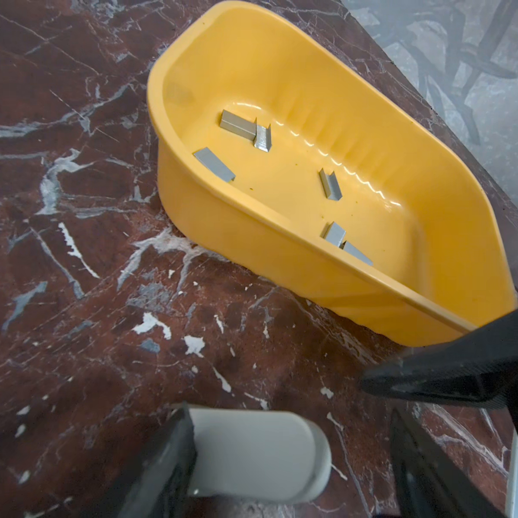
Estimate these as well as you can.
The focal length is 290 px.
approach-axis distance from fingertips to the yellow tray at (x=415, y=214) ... 20.9 centimetres
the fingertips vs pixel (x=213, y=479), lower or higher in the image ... higher
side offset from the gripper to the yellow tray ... right by 12.4 centimetres
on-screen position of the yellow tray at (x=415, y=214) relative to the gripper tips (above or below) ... above
